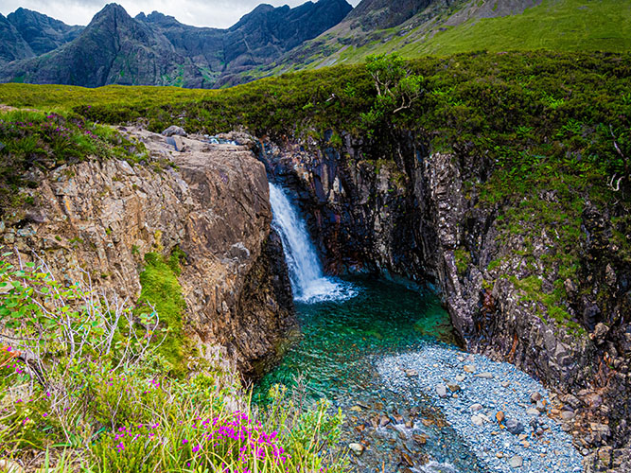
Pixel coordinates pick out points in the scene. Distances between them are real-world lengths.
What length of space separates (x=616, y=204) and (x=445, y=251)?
9.33m

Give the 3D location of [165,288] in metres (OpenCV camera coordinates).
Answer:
(-5.93, 2.03, 12.09)

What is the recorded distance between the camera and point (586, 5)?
6800 centimetres

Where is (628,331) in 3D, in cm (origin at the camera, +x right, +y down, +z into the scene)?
(1428, 432, 1310)

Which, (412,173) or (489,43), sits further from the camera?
(489,43)

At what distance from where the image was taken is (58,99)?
121 ft

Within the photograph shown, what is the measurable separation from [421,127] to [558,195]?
11.3m

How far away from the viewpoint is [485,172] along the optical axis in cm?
2087

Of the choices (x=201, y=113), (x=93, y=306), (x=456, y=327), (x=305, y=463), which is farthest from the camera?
(x=201, y=113)

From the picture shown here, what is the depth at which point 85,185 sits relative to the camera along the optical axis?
10.7m

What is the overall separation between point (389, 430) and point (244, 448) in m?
11.0

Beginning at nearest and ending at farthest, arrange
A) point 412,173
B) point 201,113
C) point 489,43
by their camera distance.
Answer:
point 412,173, point 201,113, point 489,43

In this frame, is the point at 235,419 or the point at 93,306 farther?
the point at 93,306

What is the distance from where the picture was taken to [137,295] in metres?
11.1

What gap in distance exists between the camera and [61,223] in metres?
9.55

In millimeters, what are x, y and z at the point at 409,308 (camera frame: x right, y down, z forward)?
(7252, 5552, 22792)

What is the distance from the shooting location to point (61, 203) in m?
9.77

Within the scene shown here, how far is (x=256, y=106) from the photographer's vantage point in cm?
3263

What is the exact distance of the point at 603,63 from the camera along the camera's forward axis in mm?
25649

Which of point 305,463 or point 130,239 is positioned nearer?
point 305,463

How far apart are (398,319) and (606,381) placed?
11.1 meters

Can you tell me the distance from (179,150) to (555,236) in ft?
74.6

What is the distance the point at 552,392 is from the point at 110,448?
17.2 metres
